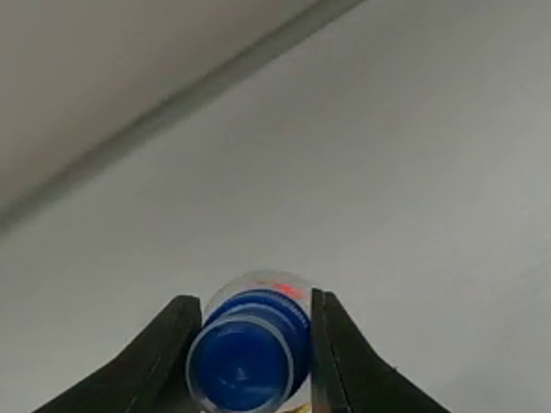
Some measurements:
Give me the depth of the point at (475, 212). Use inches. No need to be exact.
16 inches.
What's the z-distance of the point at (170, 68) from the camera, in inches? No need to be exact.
20 inches.
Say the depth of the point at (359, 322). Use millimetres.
415 millimetres.
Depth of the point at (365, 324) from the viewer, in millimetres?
413 millimetres.
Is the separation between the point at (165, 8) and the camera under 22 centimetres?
No.
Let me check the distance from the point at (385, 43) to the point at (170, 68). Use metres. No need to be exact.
0.15 metres.
